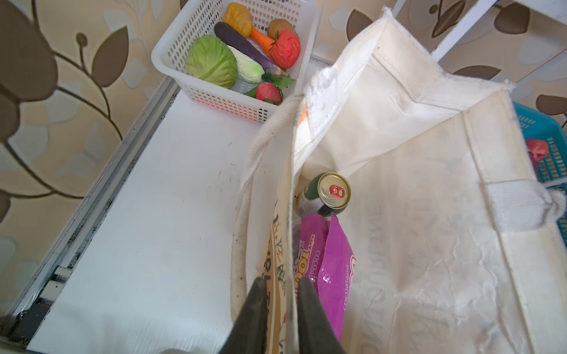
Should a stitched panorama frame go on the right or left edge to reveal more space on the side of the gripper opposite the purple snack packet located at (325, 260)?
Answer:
left
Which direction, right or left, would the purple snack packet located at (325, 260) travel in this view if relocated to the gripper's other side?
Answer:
left
